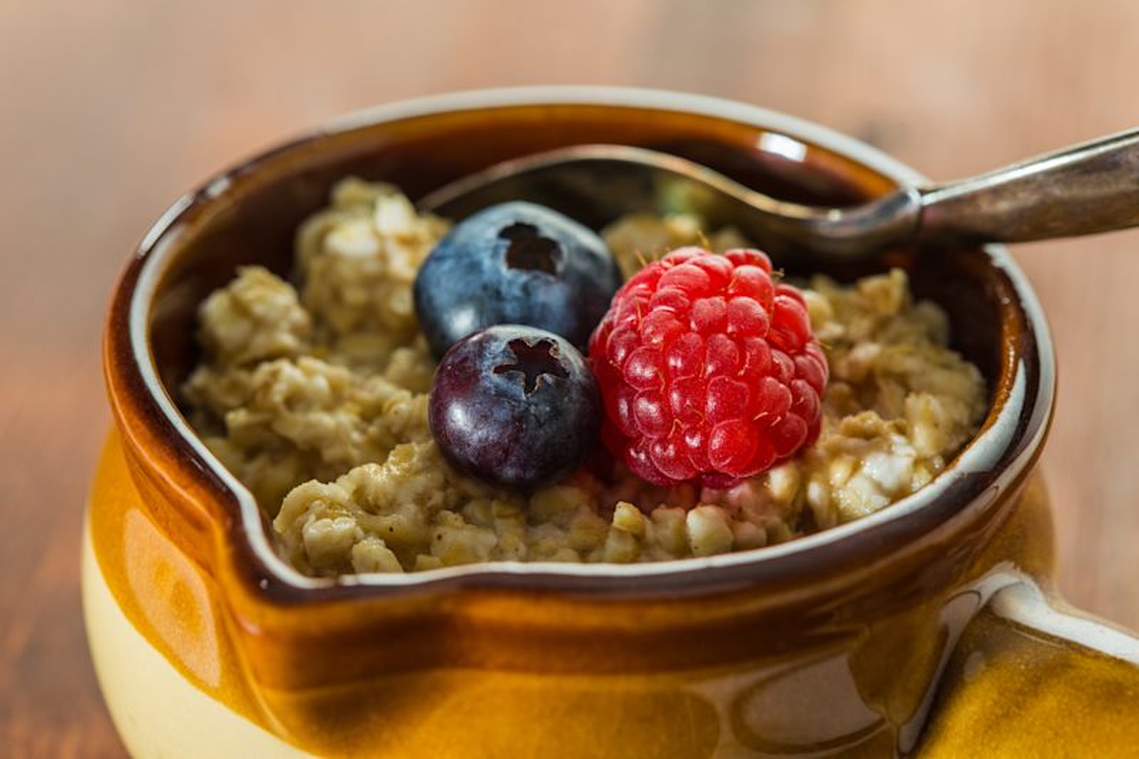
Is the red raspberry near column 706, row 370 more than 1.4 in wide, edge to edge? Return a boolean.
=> false
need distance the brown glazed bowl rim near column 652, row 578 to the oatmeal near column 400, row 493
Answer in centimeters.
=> around 3.3 cm
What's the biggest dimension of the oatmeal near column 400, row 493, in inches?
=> around 3.0 in
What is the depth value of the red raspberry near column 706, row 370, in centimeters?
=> around 19.8 cm
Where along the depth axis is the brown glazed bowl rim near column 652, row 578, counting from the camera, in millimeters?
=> around 175 mm
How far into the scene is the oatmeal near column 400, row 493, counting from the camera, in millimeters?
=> around 199 mm
